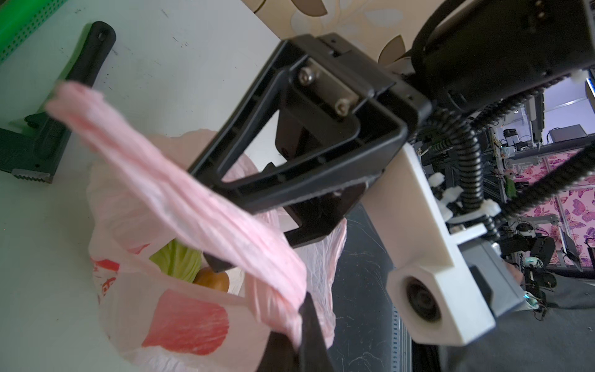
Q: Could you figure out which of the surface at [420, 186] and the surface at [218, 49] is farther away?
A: The surface at [218, 49]
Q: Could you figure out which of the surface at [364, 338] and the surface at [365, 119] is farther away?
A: The surface at [364, 338]
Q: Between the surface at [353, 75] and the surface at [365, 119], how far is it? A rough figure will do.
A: 2 cm
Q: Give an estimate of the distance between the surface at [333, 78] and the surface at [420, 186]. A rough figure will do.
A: 6 cm
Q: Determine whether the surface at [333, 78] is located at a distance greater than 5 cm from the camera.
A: Yep
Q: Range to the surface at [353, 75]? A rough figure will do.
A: 9 cm
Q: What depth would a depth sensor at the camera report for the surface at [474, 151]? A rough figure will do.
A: 10 cm
